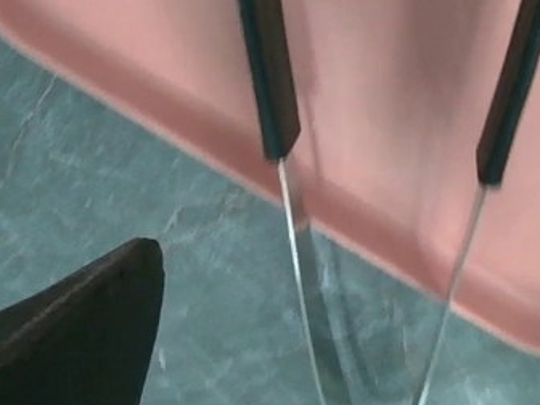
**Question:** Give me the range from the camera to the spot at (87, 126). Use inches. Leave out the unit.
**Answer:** 8.4

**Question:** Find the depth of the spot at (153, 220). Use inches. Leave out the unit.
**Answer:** 8.8

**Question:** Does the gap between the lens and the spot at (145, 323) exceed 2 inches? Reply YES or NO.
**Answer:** YES

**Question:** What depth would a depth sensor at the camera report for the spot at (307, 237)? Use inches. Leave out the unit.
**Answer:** 8.4

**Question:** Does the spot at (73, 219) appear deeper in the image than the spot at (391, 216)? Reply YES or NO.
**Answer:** YES

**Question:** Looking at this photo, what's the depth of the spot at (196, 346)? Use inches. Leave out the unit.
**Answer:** 9.6

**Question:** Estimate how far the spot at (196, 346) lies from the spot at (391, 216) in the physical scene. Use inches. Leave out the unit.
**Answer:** 3.4

